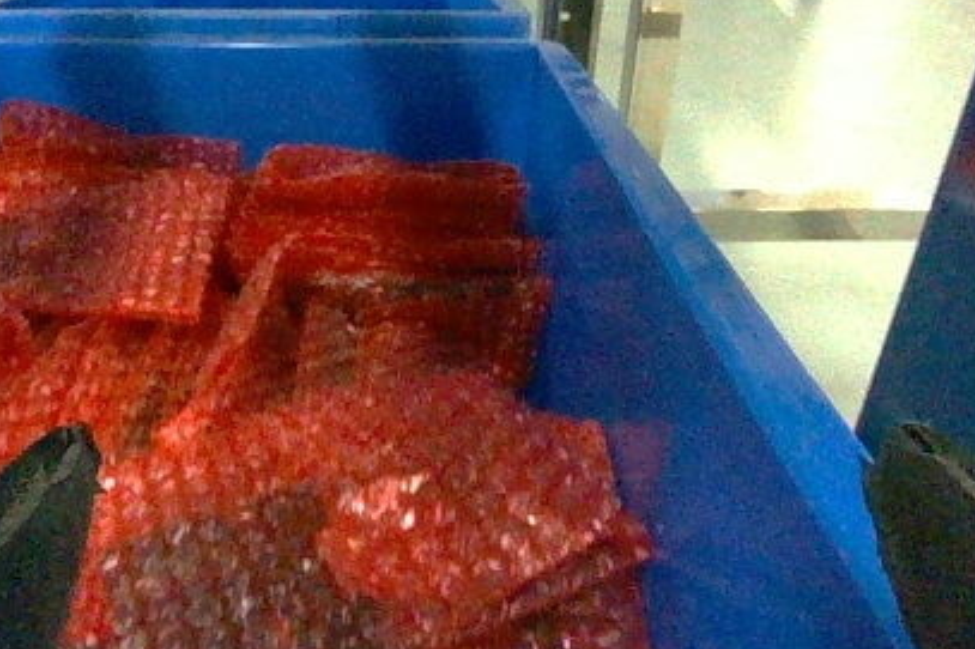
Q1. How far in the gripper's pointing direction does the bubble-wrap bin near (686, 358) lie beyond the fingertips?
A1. I'd say 11.5 centimeters.

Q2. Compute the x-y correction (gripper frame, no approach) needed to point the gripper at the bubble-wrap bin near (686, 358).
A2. Move 6.3 centimeters right and 7.5 centimeters down.

